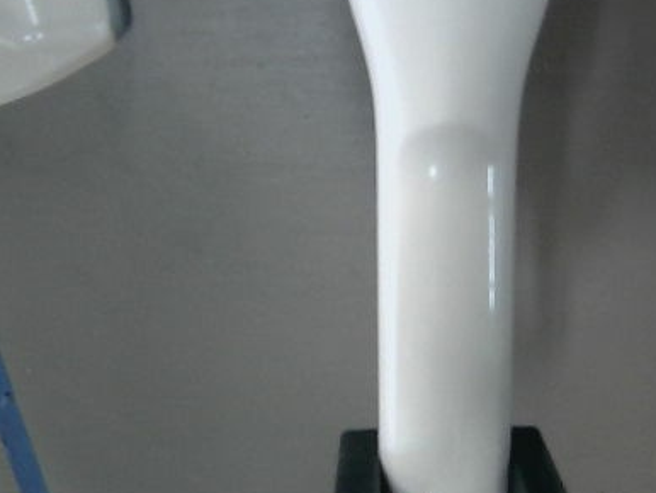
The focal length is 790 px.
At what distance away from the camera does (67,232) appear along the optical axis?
218mm

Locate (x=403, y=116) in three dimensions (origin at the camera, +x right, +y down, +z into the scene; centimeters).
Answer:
(1.3, -2.2, 13.0)

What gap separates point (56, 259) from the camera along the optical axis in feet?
0.735

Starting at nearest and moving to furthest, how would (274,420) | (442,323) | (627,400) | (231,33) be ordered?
(442,323) < (231,33) < (627,400) < (274,420)

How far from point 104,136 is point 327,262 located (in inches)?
2.57

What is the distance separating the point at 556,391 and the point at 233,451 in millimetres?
103

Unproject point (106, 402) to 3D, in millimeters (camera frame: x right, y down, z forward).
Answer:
(-68, 48, 252)

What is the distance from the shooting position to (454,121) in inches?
5.02

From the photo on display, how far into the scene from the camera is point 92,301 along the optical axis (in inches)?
9.09

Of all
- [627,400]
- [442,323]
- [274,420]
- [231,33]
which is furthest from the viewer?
[274,420]

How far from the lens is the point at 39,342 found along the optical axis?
0.795ft

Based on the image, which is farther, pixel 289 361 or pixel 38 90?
pixel 289 361

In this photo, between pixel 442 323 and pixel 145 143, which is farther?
pixel 145 143

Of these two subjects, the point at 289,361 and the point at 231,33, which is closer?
the point at 231,33

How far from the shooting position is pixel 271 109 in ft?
0.620

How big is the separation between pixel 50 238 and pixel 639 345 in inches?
6.46

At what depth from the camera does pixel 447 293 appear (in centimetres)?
13.3

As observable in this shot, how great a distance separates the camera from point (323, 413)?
0.799ft

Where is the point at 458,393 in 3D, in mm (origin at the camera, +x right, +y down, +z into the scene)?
(22, 25, 136)

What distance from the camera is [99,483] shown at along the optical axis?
0.898 ft

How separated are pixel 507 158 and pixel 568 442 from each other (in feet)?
0.442

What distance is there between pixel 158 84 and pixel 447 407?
105 mm

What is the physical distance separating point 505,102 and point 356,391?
129 millimetres
